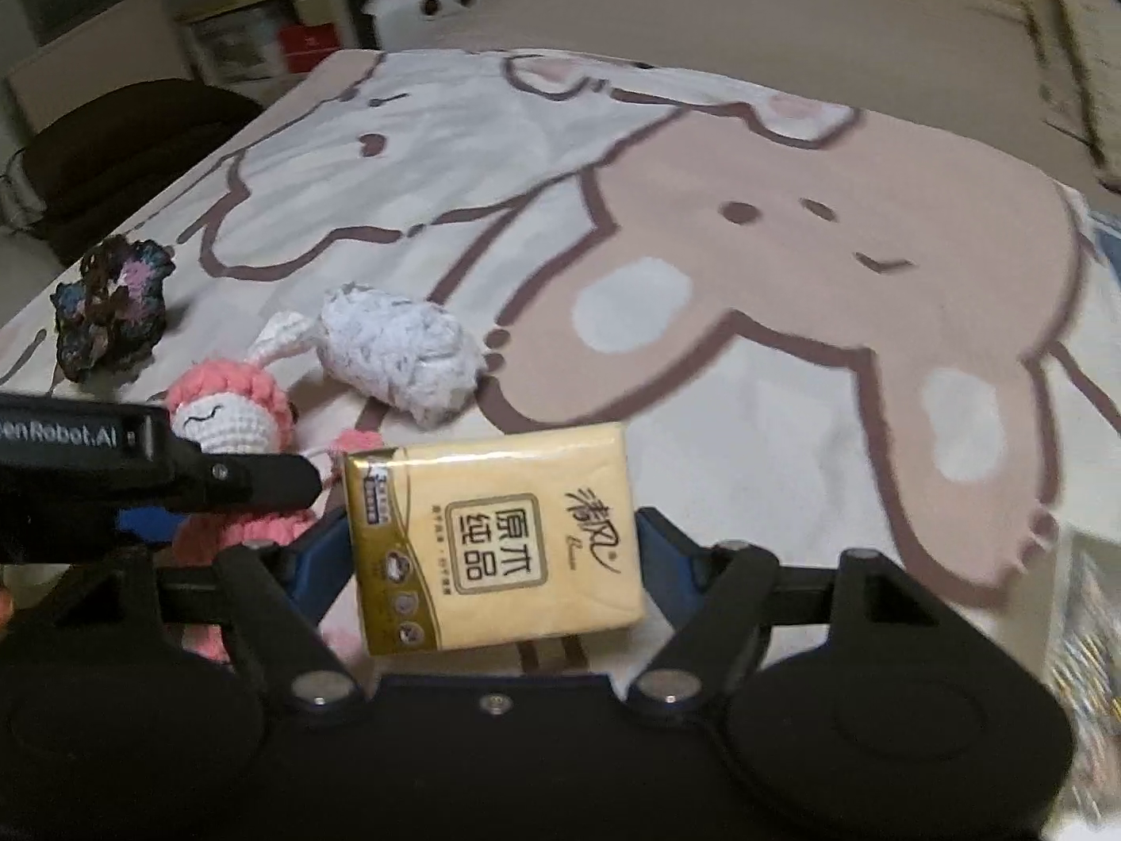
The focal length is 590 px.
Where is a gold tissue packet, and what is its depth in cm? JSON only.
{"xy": [503, 539], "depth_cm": 12.1}
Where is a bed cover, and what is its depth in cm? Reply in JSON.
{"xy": [838, 348], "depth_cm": 23.1}
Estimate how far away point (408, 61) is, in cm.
51.1
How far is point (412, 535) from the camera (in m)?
0.121
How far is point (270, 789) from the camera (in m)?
0.040
